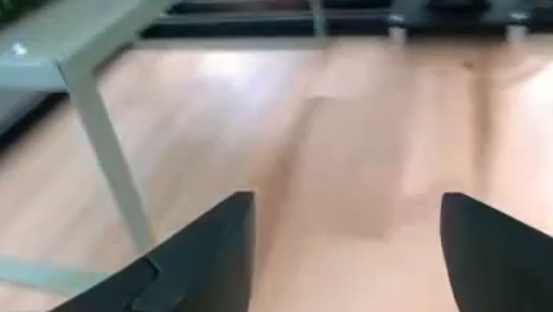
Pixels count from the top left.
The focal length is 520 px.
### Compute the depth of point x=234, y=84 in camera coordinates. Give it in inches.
About 19.2 in.

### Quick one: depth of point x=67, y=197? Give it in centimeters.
The camera is 39.4 cm from point x=67, y=197.

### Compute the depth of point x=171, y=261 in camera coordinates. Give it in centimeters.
Estimated at 7.6 cm.

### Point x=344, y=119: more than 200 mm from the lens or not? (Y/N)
Y

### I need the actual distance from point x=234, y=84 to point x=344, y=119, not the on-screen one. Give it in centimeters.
They're about 12.9 cm apart.

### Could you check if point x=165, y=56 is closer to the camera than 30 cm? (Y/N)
N

